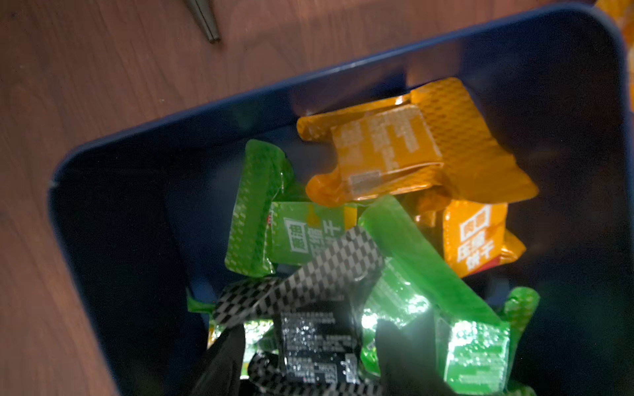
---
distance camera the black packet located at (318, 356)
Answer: around 9.8 centimetres
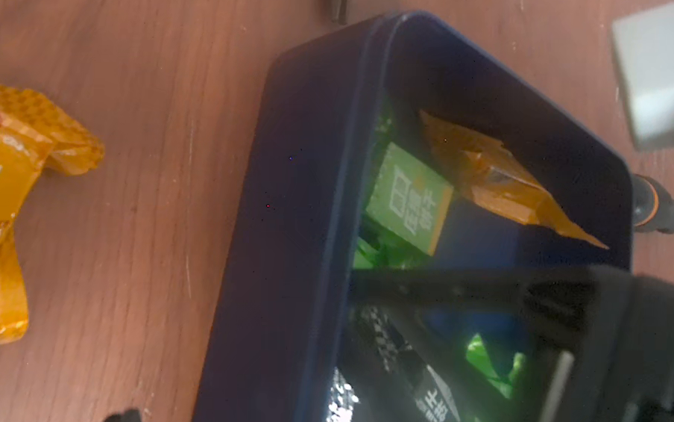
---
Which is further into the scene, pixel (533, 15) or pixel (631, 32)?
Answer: pixel (533, 15)
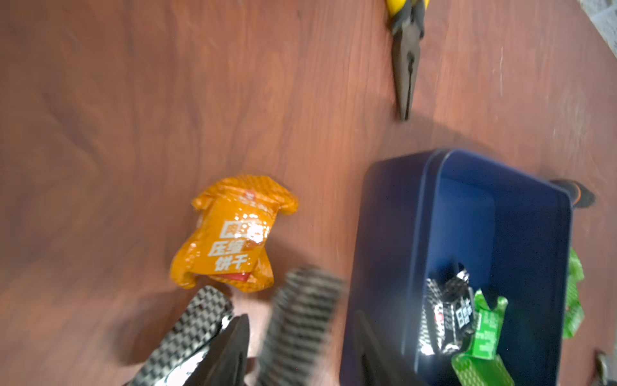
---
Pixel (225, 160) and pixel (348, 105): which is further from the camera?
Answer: pixel (348, 105)
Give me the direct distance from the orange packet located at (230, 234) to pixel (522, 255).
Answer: around 28.2 centimetres
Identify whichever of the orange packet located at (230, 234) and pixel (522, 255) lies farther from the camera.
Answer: pixel (522, 255)
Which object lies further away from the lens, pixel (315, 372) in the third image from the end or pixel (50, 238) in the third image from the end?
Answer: pixel (50, 238) in the third image from the end
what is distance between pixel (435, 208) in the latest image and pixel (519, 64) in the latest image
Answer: around 29.4 centimetres
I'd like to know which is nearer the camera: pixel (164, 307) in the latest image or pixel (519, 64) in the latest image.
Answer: pixel (164, 307) in the latest image
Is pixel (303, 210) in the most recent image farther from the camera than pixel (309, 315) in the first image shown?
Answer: yes
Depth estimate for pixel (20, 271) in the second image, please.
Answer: around 13.6 centimetres
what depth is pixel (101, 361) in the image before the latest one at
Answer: around 15.4 centimetres
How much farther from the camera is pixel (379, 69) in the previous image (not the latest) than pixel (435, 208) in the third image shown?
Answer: 3.7 centimetres
